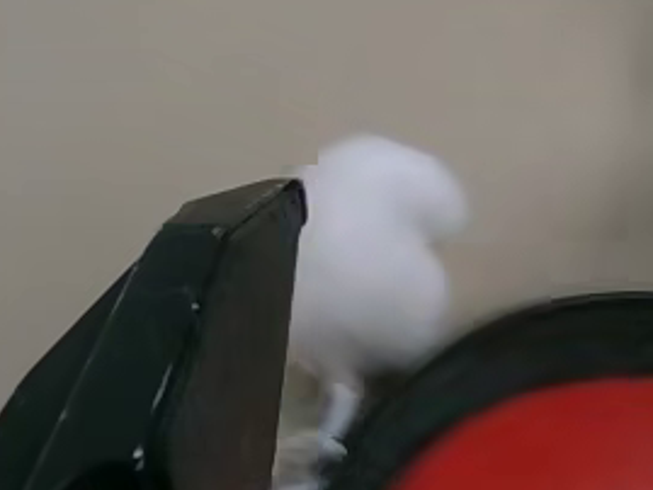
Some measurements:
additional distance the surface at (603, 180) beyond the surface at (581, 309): 44mm
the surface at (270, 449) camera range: 87mm
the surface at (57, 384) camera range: 69mm
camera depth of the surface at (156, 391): 66mm
